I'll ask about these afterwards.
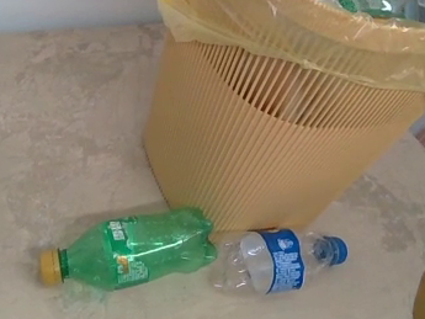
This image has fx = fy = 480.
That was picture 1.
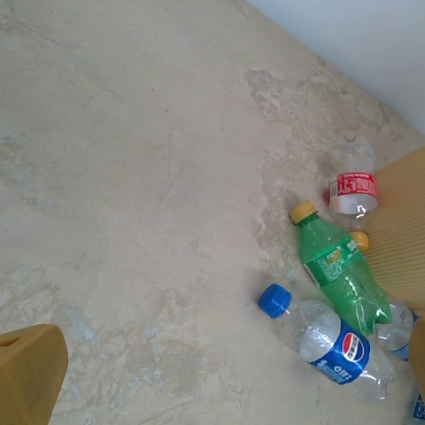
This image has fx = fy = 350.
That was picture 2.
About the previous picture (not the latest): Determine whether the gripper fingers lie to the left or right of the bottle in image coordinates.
Right

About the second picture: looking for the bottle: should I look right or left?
Right

